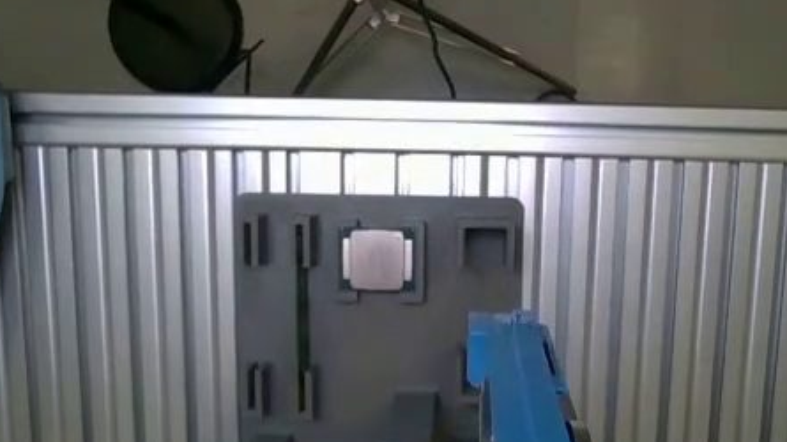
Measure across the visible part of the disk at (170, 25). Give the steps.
Real span ≈ 21.4 cm
Opposite edges: (108, 25), (243, 25)
Span in the image = 243 - 108 = 135 px
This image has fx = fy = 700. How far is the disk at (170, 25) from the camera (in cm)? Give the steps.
Depth = focal length * real span / span in the image = 700 * 21.4 / 135 = 111.0 cm
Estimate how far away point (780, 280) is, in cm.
51.8
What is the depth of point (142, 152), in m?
0.495
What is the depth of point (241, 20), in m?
1.155
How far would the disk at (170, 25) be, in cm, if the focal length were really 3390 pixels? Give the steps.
Depth = focal length * real span / span in the image = 3390 * 21.4 / 135 = 537.4 cm
